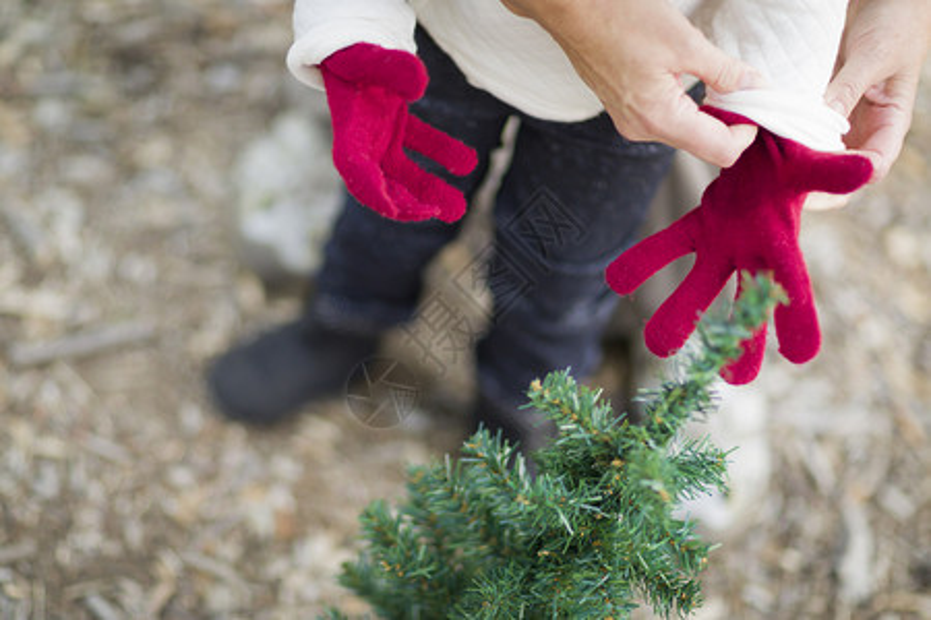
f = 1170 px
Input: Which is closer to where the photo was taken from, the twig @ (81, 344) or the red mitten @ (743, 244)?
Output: the red mitten
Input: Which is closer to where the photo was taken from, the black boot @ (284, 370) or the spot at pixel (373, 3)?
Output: the spot at pixel (373, 3)
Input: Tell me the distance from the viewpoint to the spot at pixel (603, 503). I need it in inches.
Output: 22.4 in
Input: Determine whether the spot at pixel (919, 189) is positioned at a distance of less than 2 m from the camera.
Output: yep
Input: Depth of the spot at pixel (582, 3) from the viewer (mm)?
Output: 577 mm
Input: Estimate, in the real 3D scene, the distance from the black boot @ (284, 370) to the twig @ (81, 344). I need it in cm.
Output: 16.9 cm
